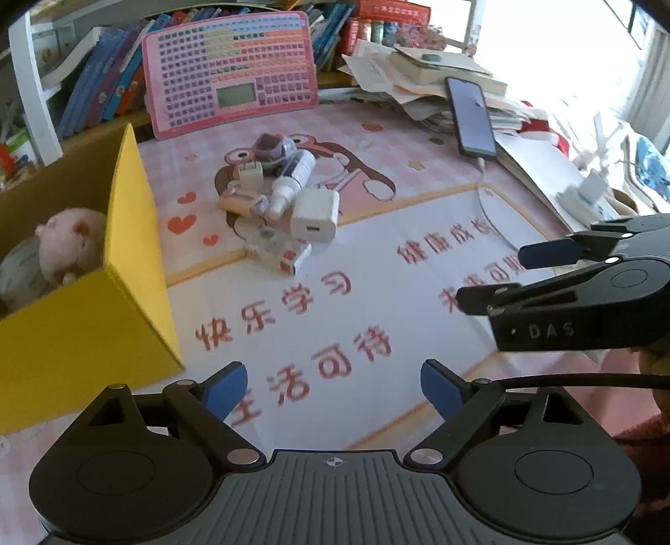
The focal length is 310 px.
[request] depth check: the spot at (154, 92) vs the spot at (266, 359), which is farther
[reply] The spot at (154, 92).
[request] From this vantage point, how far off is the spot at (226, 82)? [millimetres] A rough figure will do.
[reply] Around 440 mm.
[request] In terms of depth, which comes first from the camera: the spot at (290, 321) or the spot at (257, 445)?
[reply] The spot at (257, 445).
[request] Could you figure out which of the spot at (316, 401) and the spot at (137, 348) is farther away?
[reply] The spot at (316, 401).
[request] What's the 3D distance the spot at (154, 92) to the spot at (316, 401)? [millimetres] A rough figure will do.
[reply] Around 539 mm.
